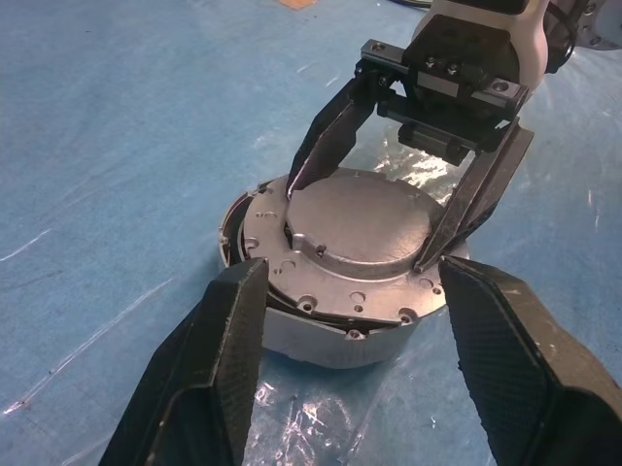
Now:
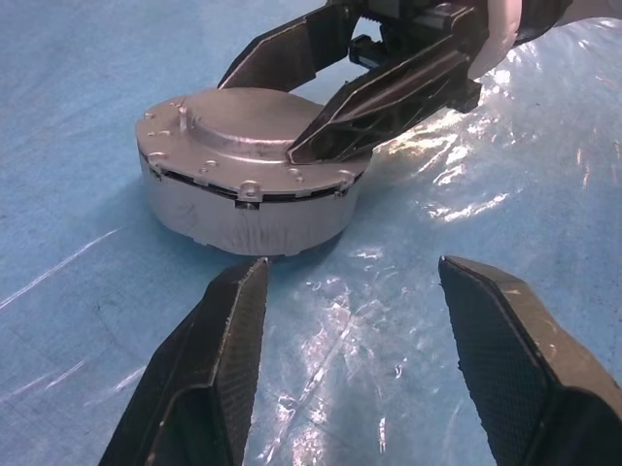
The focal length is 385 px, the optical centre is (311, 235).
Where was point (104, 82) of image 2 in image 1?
[142, 128]
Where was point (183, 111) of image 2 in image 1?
moved
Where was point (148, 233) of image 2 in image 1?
[194, 286]
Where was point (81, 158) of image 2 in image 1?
[126, 210]
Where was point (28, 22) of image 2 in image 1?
[67, 67]
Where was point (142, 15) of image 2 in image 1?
[172, 56]
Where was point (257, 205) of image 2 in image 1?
moved
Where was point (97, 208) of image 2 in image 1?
[145, 261]
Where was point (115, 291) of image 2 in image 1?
hidden
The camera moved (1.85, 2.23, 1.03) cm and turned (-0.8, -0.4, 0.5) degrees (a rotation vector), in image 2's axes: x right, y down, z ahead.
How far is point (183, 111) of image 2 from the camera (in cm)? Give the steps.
Same point in image 1: it moved, so can't triangulate
Depth ≈ 14.3 cm
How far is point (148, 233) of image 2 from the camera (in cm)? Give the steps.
Same point in image 1: (194, 286)
Lens distortion: small
Without the rotation = (194, 286) rotated by (0.8, 0.4, -0.5) degrees = (198, 281)
Parallax in x = 198 - 148 = 50 px
Pixels from centre = 198 - 311 = -113 px
Depth = (focal length * move right - pixels from centre * move ahead) / parallax = (385 * 1.85 - (-113) * 1.03) / 50 = (712.25 - (-116.39)) / 50 = 828.64 / 50 = 16.6 cm
